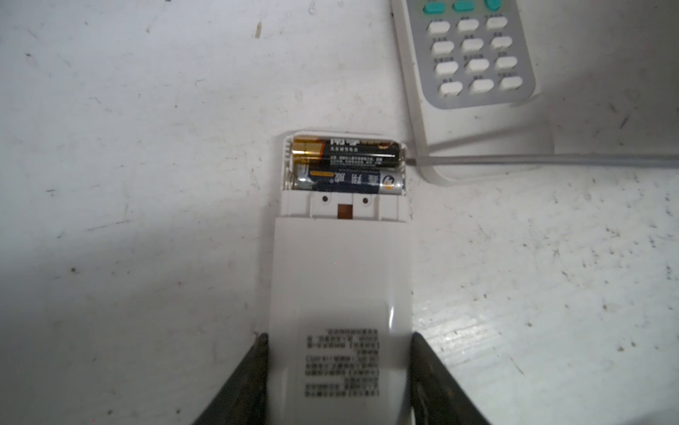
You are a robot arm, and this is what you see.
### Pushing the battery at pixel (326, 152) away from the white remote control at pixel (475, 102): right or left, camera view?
left

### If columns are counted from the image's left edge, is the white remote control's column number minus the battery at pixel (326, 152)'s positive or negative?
positive

